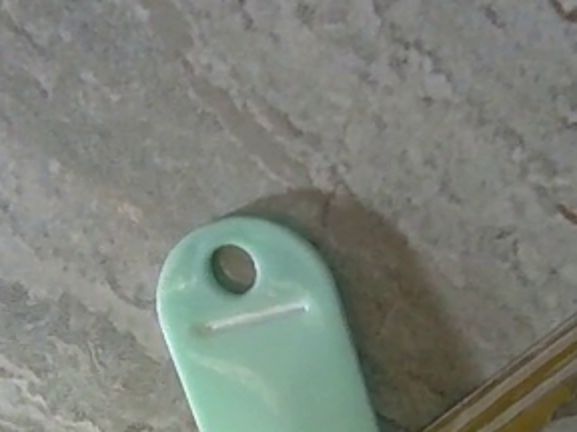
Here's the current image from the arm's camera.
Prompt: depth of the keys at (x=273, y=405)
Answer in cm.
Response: 9.0 cm

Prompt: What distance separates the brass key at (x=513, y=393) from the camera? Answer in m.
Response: 0.085 m

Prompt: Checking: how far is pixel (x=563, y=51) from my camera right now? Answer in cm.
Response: 7.8 cm

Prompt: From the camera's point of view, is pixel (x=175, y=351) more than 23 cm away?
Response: no

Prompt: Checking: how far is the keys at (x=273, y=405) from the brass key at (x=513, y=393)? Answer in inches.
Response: 1.1 in

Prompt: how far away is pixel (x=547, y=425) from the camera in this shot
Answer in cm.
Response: 8.6 cm

